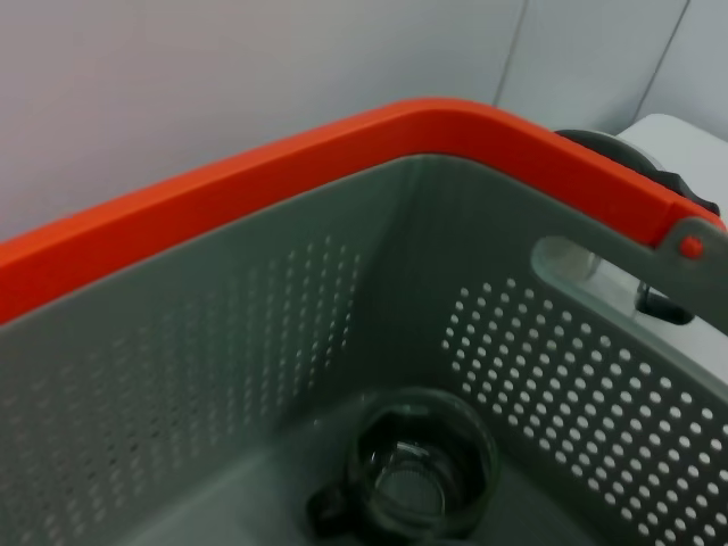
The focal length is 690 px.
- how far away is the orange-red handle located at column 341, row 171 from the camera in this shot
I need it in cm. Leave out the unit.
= 29.1
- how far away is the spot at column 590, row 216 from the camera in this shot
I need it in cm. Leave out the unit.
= 29.9
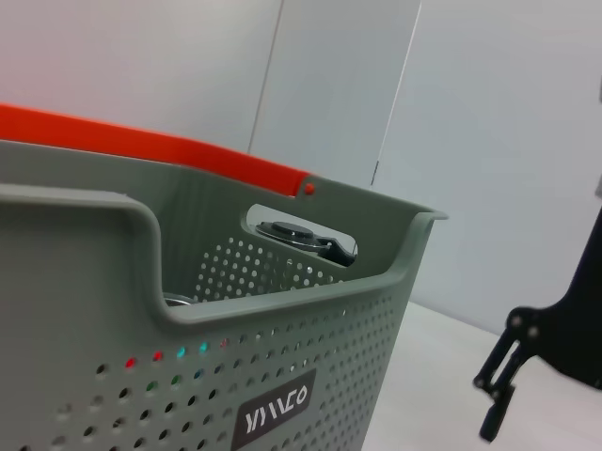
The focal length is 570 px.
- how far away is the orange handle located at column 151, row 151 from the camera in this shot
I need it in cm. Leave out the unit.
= 47.6
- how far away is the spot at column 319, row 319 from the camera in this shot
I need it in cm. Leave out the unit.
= 26.4
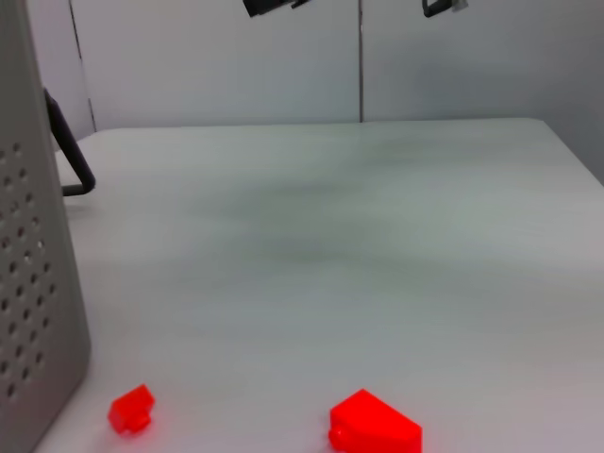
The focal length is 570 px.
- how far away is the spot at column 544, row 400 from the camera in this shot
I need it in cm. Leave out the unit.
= 24.8
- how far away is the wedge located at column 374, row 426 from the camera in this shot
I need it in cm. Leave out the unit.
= 22.1
